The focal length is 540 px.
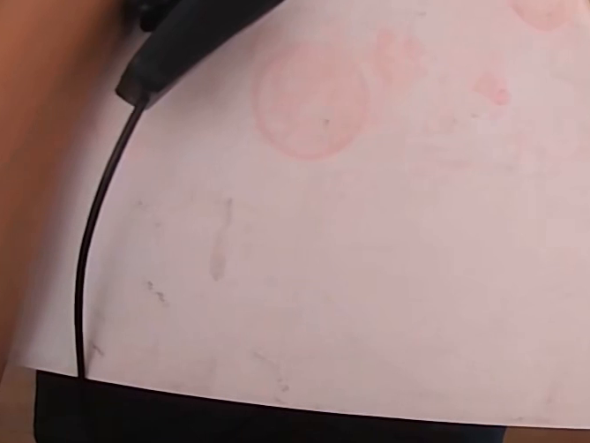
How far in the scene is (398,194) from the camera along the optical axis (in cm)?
23.8

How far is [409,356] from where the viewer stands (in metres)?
0.241

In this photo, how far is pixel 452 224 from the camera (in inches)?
9.67

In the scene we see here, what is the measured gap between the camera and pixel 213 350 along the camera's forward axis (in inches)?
8.50
